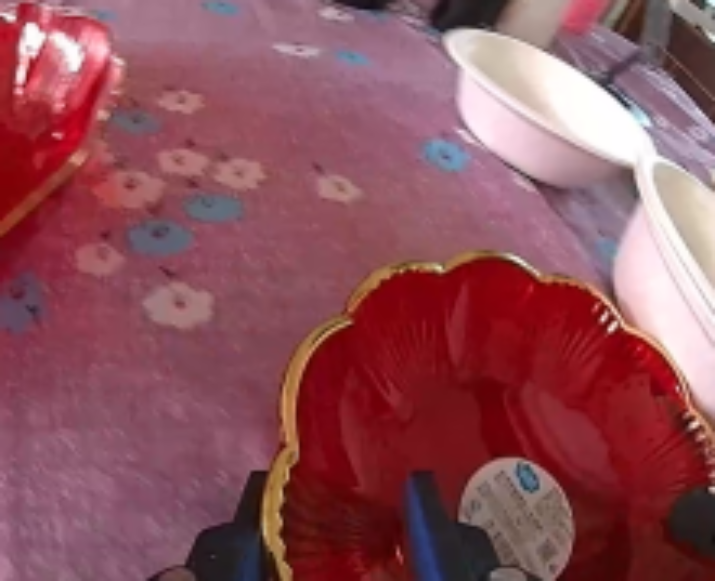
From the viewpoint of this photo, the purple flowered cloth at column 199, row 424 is 0.13 m away.
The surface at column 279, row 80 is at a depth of 0.25 m.
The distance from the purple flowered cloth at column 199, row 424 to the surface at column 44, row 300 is 0.07 m.
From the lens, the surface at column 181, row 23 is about 0.27 m away.
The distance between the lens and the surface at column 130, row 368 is 0.13 m.
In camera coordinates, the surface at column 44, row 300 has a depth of 0.14 m.
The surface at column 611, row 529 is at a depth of 0.13 m.
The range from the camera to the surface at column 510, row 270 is 0.15 m.
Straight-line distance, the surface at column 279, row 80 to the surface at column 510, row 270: 0.17 m.
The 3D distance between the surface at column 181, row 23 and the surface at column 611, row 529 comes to 0.34 m.
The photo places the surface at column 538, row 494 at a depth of 0.14 m.
